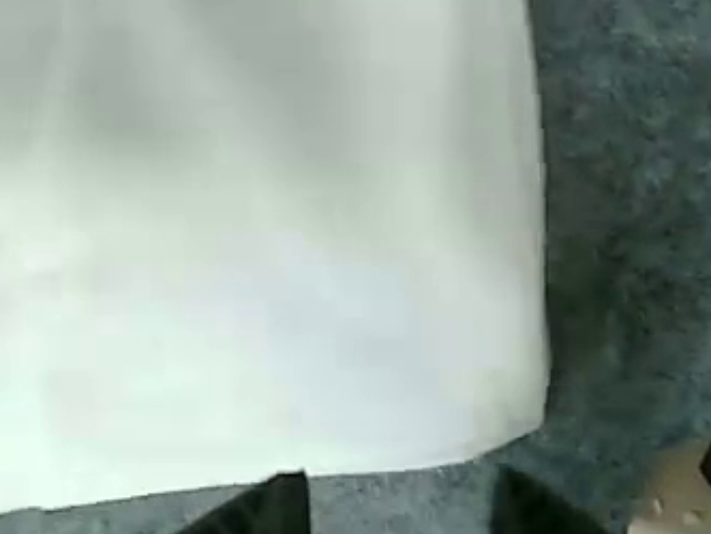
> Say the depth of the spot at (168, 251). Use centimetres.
Approx. 18.6cm.
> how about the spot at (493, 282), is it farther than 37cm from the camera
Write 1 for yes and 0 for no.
0
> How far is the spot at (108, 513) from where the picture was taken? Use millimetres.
Approx. 206mm.
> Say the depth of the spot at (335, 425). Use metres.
Approx. 0.199m.
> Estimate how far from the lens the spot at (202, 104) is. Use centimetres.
Approx. 17.7cm.
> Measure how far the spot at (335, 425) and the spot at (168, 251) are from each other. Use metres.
Approx. 0.049m.
